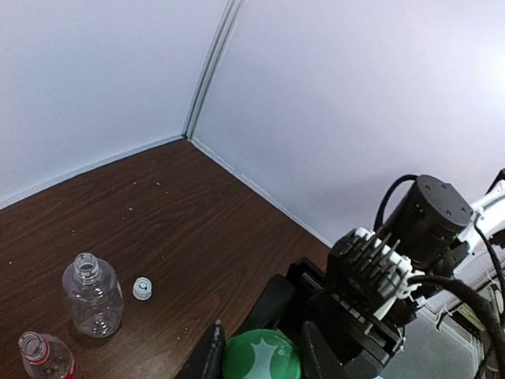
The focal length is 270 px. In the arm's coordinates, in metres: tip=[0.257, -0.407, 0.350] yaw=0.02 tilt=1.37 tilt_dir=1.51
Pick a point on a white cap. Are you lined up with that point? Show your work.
White cap: pixel (142, 288)
Where the gripper would land if lowered vertically: below the image
Error right in the image ≈ -0.086 m
Error up in the image ≈ 0.180 m
Image right, in the arm's axes = (cos(yaw), sin(yaw)) = (cos(0.02), sin(0.02)) = (1.000, 0.020)
Image up, in the arm's axes = (-sin(yaw), cos(yaw)) = (-0.020, 1.000)
Move = error right · image right + error up · image up = -0.086 · (1.000, 0.020) + 0.180 · (-0.020, 1.000) = (-0.090, 0.178) m
Goal = tip + move = (0.257, -0.407) + (-0.090, 0.178) = (0.167, -0.229) m
Distance to move = √((-0.090)² + 0.178²) = 0.199 m
Lined up (within 0.02 m)? 0.199 ≥ 0.02, so no
